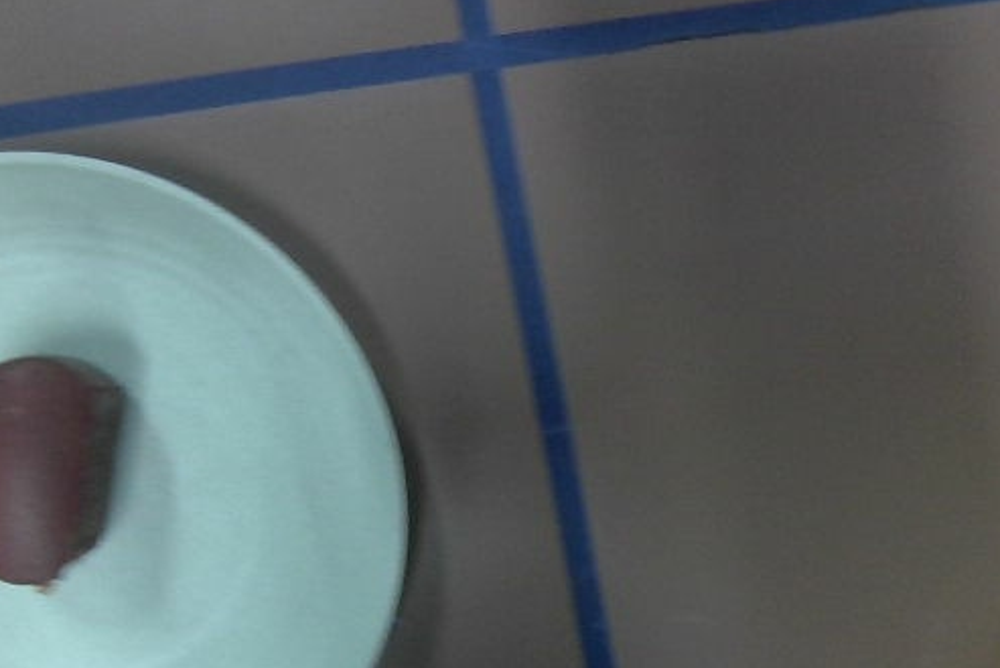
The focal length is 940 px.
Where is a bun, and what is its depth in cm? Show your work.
Position in the image: (29, 472)
Edge pixels: (7, 581), (44, 359)
Span in the image = √((44 − 7)² + (581 − 359)²) = 225 px
Physical span ≈ 6.2 cm
Distance from the camera = focal length × physical span / span in the image = 940 × 6.2 / 225 = 25.9 cm
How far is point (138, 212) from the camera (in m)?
0.262
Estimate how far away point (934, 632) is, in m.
0.301
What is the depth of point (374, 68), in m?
0.277
